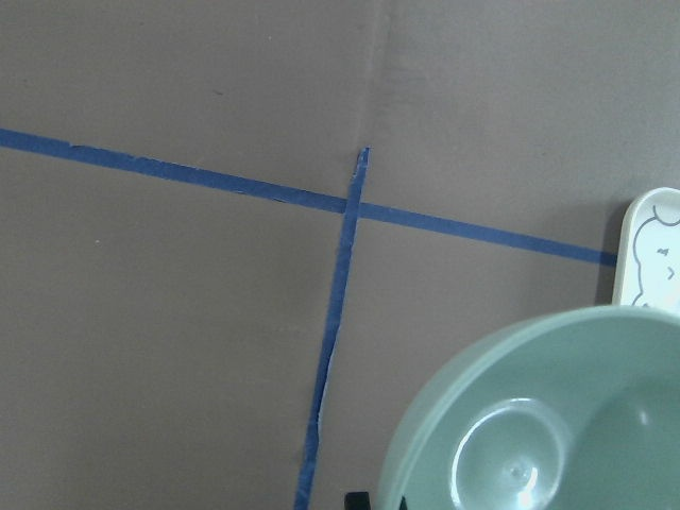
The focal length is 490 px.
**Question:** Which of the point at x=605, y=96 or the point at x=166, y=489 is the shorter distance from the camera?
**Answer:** The point at x=166, y=489.

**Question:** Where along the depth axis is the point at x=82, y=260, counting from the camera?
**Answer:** Roughly 0.282 m.

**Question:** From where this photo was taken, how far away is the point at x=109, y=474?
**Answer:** Roughly 0.285 m.

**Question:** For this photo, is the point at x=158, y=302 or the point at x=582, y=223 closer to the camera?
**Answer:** The point at x=158, y=302.

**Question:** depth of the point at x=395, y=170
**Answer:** Roughly 0.328 m.

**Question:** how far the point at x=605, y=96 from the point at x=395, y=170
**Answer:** Roughly 0.179 m.

